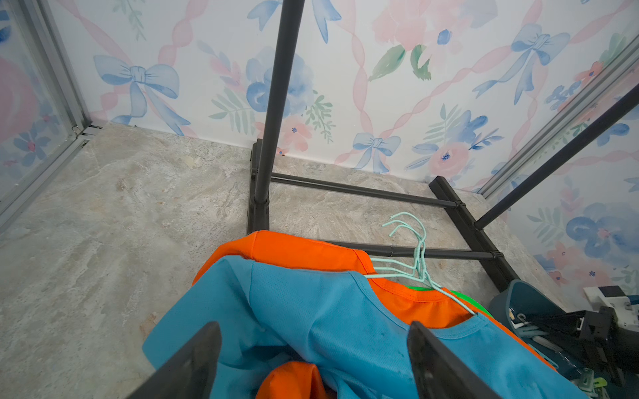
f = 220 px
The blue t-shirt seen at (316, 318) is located 0.12 m from the end effector's fingertips.
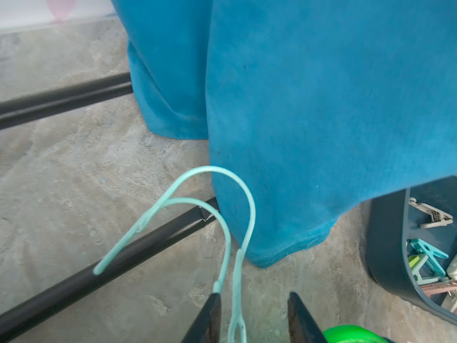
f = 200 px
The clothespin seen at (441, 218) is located 0.35 m from the end effector's fingertips.
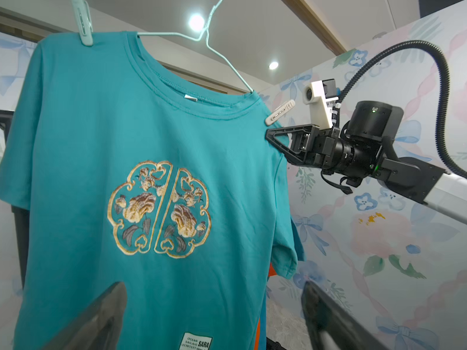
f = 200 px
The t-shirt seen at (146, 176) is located 0.22 m from the end effector's fingertips.
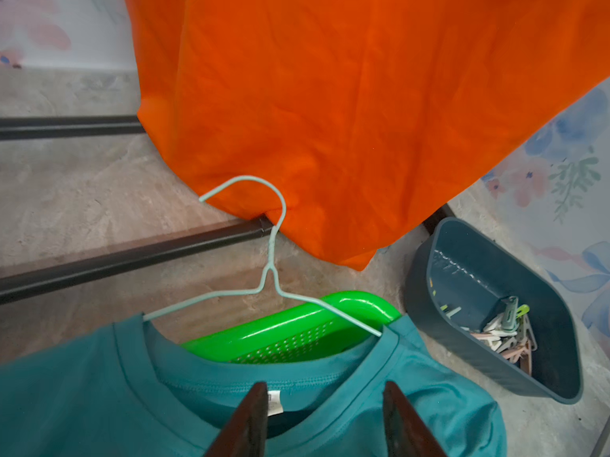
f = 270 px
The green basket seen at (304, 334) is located 0.13 m from the end effector's fingertips.
